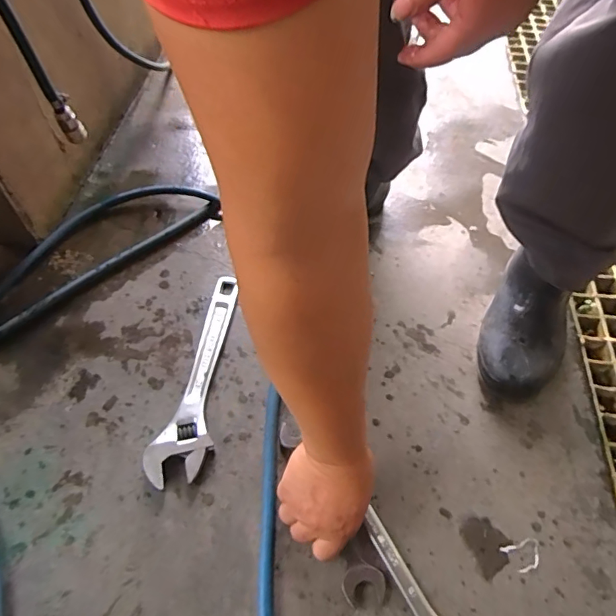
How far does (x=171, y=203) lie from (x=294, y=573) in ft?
1.891

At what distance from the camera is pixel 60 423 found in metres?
0.563

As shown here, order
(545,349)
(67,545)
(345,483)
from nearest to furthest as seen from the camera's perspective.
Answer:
1. (345,483)
2. (67,545)
3. (545,349)

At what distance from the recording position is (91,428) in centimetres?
56.1

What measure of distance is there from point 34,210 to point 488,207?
70.5cm

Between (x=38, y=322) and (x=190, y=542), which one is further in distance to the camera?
(x=38, y=322)

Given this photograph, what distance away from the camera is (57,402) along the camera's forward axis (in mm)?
578

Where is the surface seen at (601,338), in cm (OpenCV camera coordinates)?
(41.4, 4.2, 67.5)

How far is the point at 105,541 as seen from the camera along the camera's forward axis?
496 mm

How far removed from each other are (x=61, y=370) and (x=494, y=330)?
0.551 m

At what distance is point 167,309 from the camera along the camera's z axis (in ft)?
2.188

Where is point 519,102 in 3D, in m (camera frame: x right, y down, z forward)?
(0.439, -0.425, 0.995)

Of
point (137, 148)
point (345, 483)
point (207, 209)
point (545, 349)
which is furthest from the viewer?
point (137, 148)

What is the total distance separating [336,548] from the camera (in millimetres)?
457

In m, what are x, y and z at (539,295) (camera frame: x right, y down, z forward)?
(0.297, -0.017, 0.614)

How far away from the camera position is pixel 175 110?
94.3 cm

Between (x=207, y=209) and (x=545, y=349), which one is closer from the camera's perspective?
(x=545, y=349)

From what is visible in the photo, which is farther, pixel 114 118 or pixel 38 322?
pixel 114 118

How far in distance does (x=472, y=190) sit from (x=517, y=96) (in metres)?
0.318

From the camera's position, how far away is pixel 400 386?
61.5 centimetres

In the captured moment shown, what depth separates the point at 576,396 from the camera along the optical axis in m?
0.620

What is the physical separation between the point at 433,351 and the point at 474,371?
58 millimetres

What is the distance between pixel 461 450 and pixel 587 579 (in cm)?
17.4
